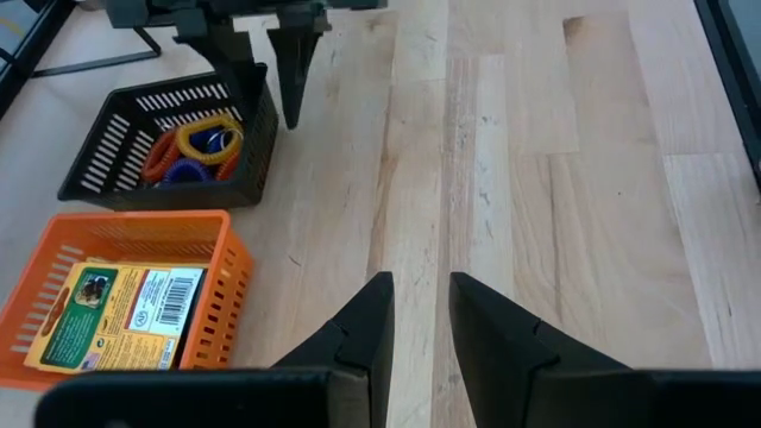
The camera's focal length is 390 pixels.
Wrist image vertical direction from the gripper's centerline for the yellow-and-green crayon box at (x=119, y=312): down
required lateral move for the yellow-and-green crayon box at (x=119, y=312): left
forward end effector travel left to the yellow-and-green crayon box at (x=119, y=312): 0.109 metres
